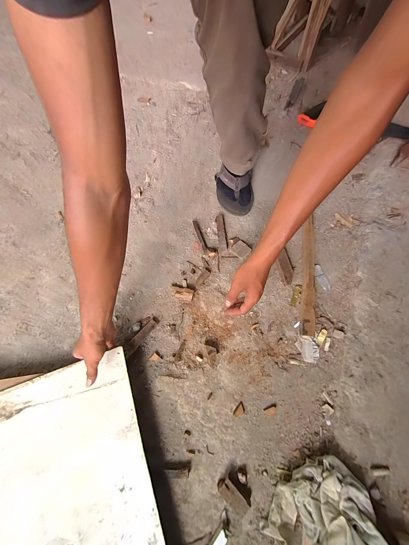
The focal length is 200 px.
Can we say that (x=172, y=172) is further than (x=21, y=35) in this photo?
Yes

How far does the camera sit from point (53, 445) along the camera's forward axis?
16.32 inches

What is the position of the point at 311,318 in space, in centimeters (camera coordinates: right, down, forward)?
(26.3, 11.4, 49.5)

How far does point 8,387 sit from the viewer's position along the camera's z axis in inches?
17.98

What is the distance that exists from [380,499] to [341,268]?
1.537ft

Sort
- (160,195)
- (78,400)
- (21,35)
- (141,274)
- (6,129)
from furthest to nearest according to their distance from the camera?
(6,129)
(160,195)
(141,274)
(78,400)
(21,35)

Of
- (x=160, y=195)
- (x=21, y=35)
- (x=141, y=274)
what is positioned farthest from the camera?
(x=160, y=195)

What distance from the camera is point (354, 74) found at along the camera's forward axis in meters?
0.227

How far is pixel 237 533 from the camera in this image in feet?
1.292

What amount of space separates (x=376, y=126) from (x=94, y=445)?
2.276 ft

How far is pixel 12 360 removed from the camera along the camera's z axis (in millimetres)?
519

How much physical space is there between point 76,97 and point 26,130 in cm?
91.6

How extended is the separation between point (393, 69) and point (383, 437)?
1.954 ft

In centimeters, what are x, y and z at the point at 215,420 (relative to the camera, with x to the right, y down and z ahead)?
(2.5, 33.5, 45.4)

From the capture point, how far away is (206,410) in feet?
1.507

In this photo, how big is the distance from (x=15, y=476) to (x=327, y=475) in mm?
616

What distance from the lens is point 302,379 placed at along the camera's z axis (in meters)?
0.469

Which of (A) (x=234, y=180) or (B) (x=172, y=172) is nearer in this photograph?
(A) (x=234, y=180)

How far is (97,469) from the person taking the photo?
397 mm

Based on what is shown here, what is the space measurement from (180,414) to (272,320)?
1.032ft

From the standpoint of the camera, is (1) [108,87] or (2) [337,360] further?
(2) [337,360]

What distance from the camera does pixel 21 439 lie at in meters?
0.422

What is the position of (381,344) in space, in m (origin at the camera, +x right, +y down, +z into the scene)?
(0.406, 0.166, 0.460)
